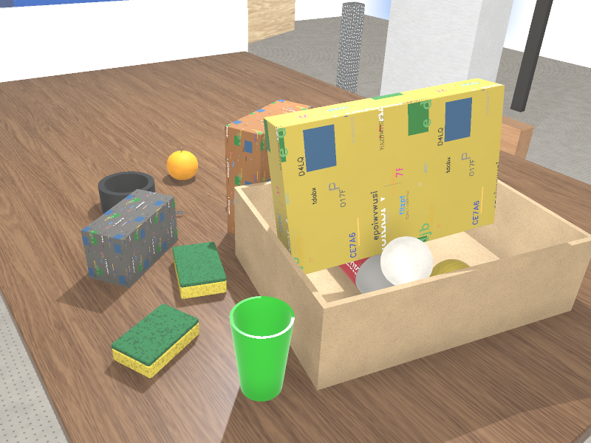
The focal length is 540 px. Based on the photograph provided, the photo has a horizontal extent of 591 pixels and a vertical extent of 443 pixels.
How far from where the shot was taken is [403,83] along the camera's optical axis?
2498 millimetres

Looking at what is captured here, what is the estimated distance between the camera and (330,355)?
60.7 cm

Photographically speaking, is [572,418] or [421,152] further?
[421,152]

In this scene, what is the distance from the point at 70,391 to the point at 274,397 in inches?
9.02

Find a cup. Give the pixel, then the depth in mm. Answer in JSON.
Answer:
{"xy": [261, 351], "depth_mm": 561}

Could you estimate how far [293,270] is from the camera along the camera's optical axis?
630 mm

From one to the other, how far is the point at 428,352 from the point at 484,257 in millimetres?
264

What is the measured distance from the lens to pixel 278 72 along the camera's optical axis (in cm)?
180.5

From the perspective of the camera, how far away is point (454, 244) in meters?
0.908

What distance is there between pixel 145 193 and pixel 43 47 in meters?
1.043

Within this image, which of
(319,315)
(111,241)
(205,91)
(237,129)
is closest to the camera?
(319,315)

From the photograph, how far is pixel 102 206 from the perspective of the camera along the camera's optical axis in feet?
3.115

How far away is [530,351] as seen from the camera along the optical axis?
696 mm

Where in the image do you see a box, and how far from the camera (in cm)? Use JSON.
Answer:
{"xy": [130, 237], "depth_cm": 75.3}

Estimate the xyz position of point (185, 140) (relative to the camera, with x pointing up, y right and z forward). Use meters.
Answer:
(0.188, -0.256, 1.264)

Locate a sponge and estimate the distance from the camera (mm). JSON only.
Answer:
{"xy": [199, 270], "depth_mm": 776}

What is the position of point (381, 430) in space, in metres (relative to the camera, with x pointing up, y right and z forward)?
(-0.224, 0.092, 0.582)

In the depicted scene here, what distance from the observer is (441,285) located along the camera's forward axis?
0.627m

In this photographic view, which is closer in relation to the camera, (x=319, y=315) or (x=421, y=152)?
(x=319, y=315)

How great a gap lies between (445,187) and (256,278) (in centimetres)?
29.2
